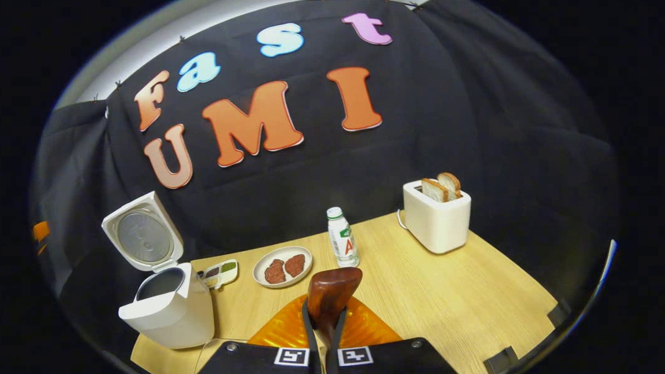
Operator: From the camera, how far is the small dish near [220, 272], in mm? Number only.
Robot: 594
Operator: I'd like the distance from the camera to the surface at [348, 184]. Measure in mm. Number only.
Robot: 801
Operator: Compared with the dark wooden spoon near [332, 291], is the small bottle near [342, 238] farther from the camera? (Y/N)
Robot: Y.
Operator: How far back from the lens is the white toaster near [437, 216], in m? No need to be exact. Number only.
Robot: 0.41
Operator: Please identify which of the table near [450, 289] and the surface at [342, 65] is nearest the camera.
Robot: table near [450, 289]
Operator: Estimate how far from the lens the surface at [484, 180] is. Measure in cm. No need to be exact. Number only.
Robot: 74
